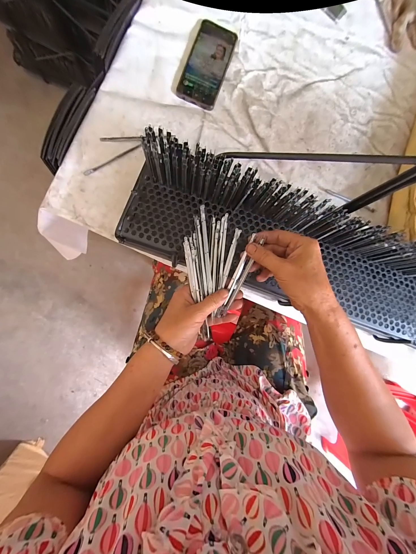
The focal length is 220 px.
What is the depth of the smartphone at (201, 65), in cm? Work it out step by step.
Opposite edges: (219, 25), (190, 103)
True span across the view ≈ 16.0 cm
Apparent span = √((219 − 190)² + (103 − 25)²) = 83 px
Depth = focal length × true span / apparent span = 220 × 16.0 / 83 = 42.4 cm
